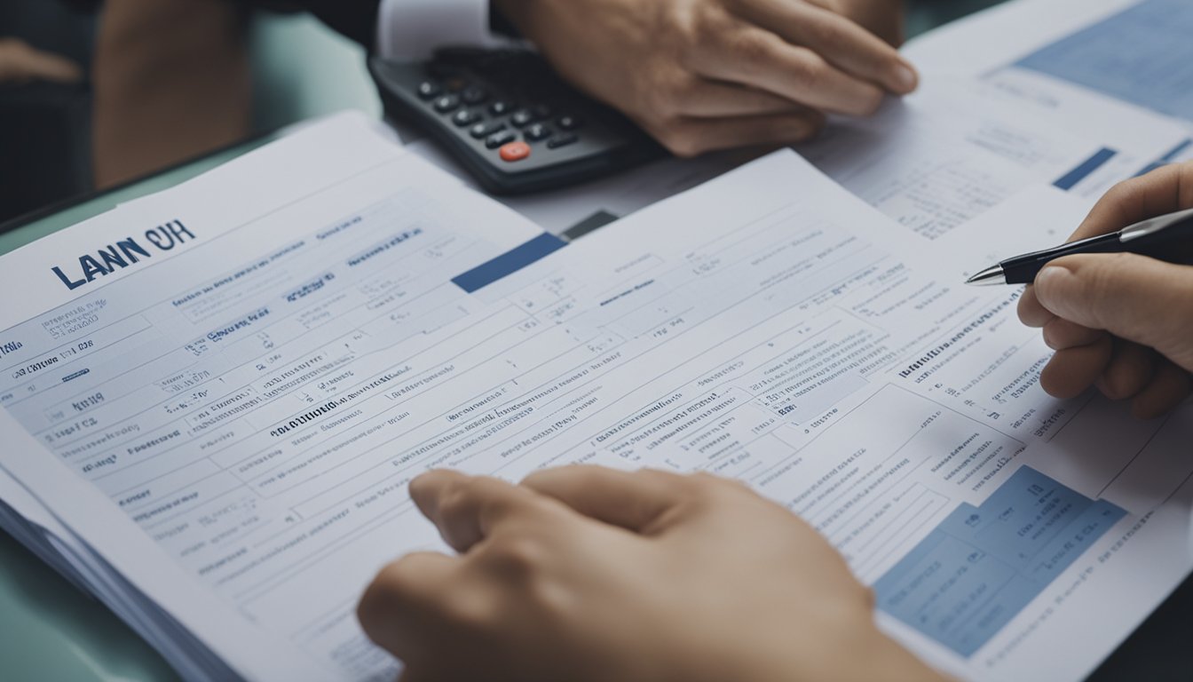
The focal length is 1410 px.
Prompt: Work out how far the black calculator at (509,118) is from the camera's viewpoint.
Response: Roughly 22.6 inches.

